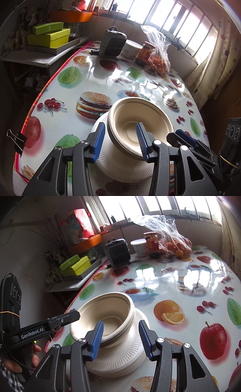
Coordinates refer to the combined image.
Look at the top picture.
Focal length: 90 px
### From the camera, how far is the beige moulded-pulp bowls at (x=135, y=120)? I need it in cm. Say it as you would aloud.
nineteen centimetres

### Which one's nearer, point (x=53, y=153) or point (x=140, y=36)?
point (x=53, y=153)

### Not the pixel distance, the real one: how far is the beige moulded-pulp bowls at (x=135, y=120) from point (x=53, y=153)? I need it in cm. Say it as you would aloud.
sixteen centimetres

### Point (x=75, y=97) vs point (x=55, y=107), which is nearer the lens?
point (x=55, y=107)

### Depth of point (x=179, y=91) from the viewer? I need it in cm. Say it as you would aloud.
forty-seven centimetres

